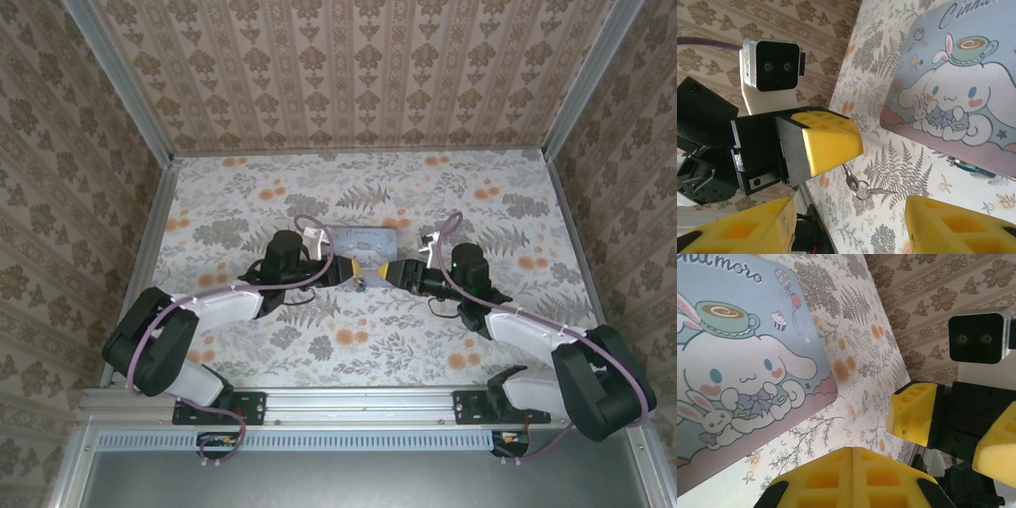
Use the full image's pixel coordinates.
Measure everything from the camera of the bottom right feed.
<question>In the gripper's camera frame: up or down to point at the pale blue-and-pink cartoon tin seen at <735, 359>?</question>
<answer>up</answer>
<question>Looking at this frame, should the TCP go left to align with the pale blue-and-pink cartoon tin seen at <735, 359>?</question>
<answer>yes</answer>
<question>Quick check: fingertips to the pale blue-and-pink cartoon tin seen at <735, 359>, along the approach axis, how far? A rough figure will do.</question>
<answer>about 4 centimeters</answer>
